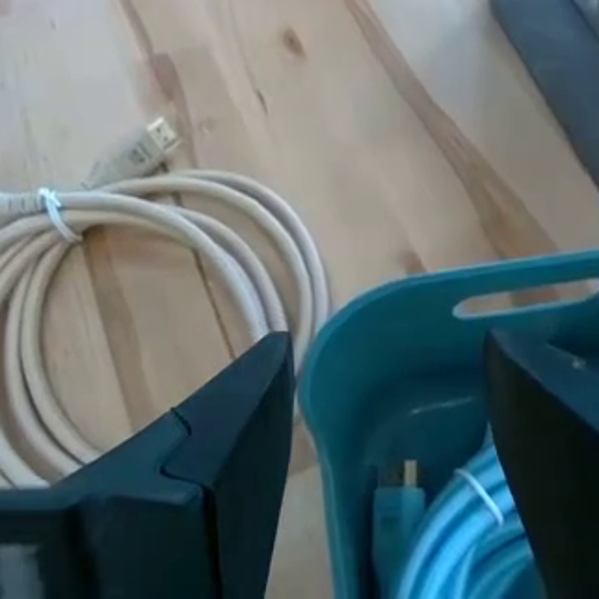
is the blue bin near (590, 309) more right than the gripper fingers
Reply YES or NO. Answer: YES
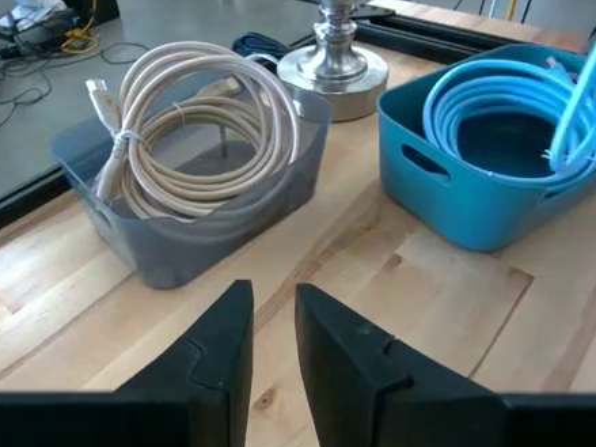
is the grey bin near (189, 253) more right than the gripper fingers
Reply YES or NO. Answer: NO
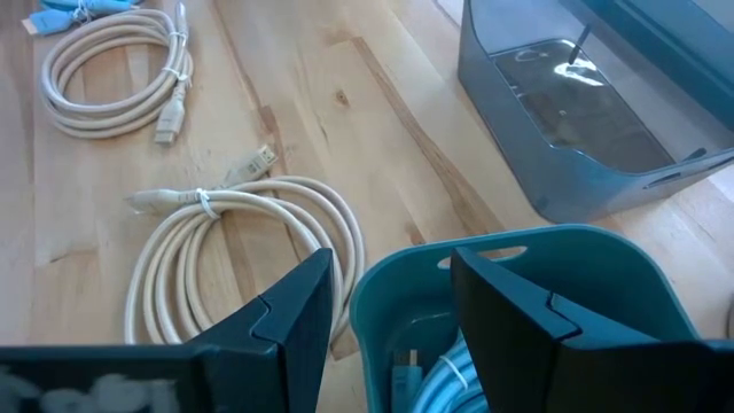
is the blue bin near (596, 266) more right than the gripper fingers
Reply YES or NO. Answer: YES
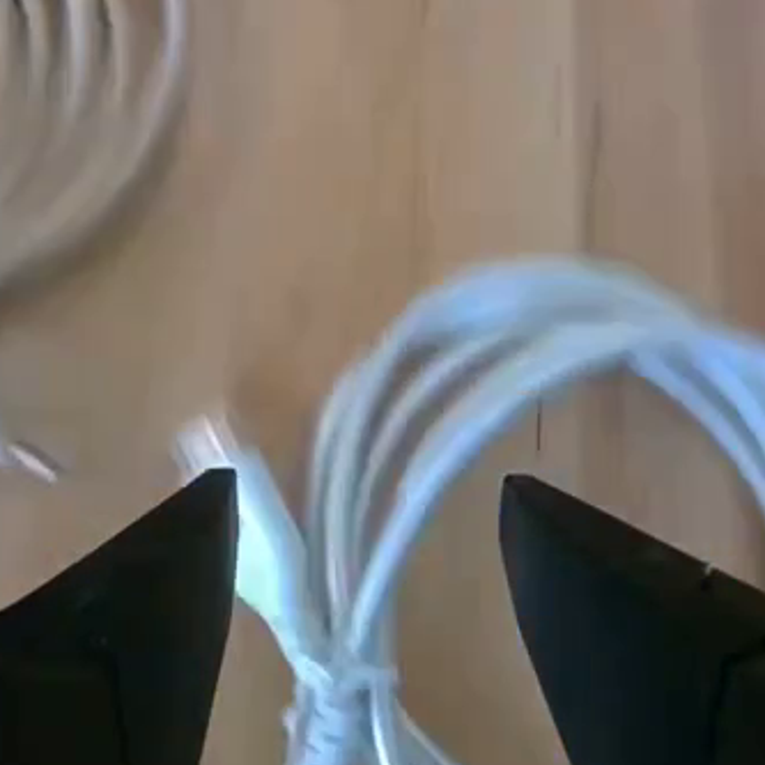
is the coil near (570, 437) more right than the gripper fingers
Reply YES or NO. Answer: YES
